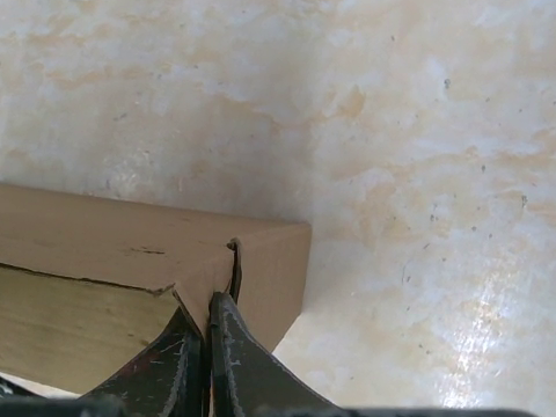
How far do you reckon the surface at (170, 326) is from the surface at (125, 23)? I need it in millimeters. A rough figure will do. 316 mm
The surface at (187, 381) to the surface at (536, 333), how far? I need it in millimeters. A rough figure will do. 291 mm
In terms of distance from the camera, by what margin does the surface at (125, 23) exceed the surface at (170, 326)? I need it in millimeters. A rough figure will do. 256 mm
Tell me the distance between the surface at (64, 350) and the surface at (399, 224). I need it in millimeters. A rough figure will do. 225 mm
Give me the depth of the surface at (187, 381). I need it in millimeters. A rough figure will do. 80 mm
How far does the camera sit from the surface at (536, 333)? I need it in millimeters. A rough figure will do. 313 mm
